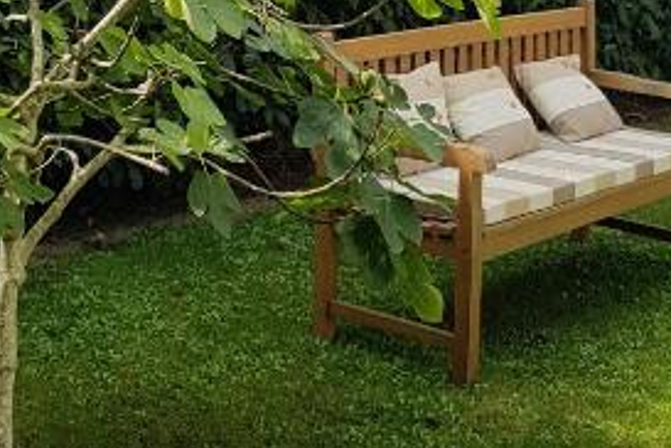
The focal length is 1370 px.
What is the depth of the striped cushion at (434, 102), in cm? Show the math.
Edges: (417, 67), (428, 169)
Real size ≈ 33.4 cm
Size in the image = √((428 - 417)² + (169 - 67)²) = 103 px
Distance from the camera = focal length · real size / size in the image = 1370 · 33.4 / 103 = 444.3 cm
